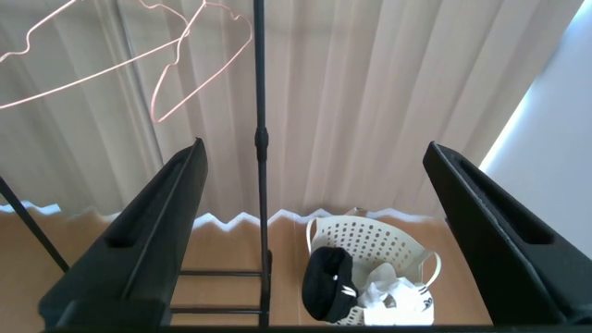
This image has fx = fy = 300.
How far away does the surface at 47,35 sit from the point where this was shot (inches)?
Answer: 36.6 in
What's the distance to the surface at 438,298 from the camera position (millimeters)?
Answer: 1322 mm
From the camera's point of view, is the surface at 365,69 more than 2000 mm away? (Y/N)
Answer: N
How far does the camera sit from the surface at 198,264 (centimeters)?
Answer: 136.9 cm
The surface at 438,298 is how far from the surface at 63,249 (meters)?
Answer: 1.716 m
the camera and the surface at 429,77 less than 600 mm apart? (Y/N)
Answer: N
